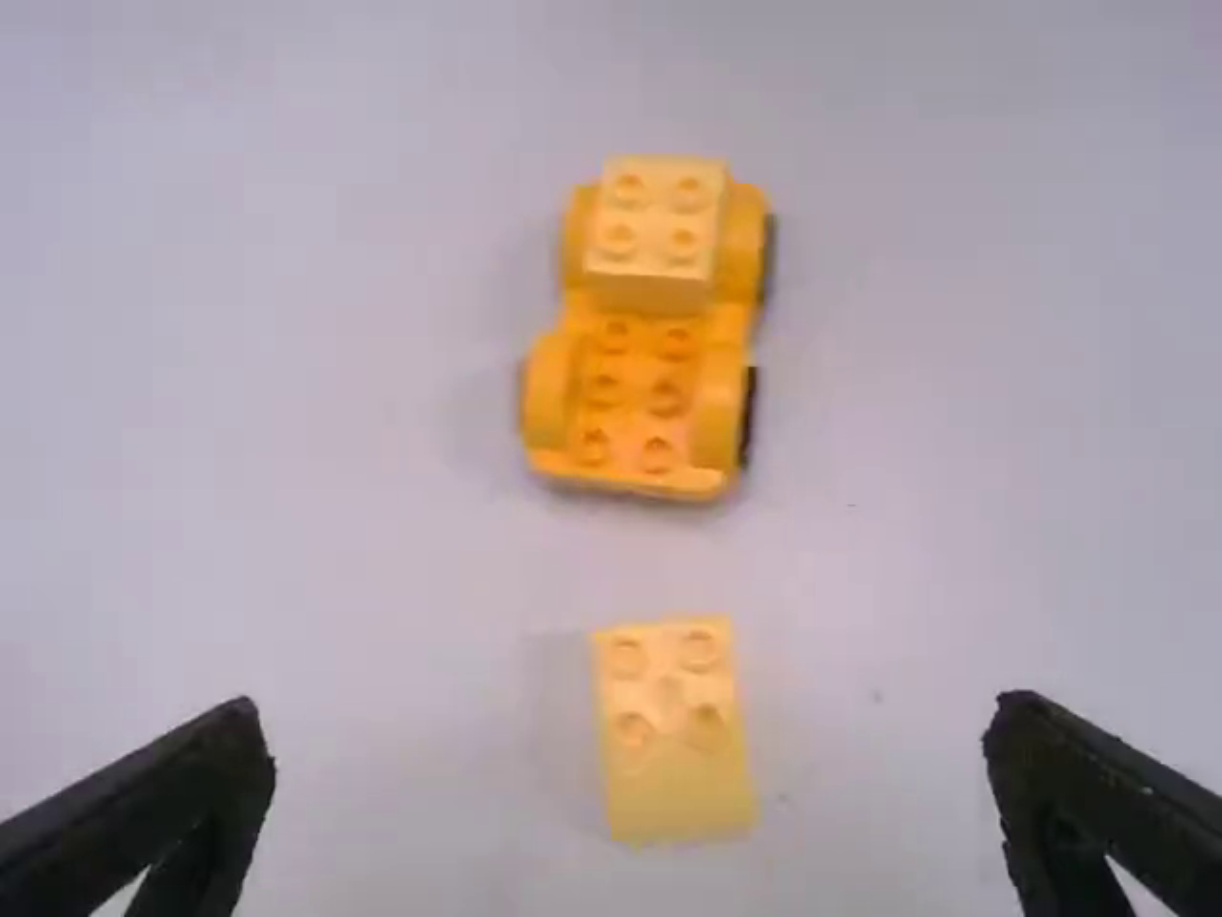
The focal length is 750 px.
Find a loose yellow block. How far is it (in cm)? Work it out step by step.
Position in the image: (678, 784)
Endpoints: (660, 622), (685, 838)
Span in pixels = √((685 − 660)² + (838 − 622)²) = 217 px
True span ≈ 4.7 cm
Depth = focal length × true span ÷ span in pixels = 750 × 4.7 ÷ 217 = 16.2 cm
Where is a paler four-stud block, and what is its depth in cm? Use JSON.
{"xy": [655, 239], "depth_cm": 18.6}
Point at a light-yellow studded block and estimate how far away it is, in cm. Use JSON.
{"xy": [653, 279], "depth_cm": 18.4}
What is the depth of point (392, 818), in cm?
18.2
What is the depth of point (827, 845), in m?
0.170
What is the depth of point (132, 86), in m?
0.284
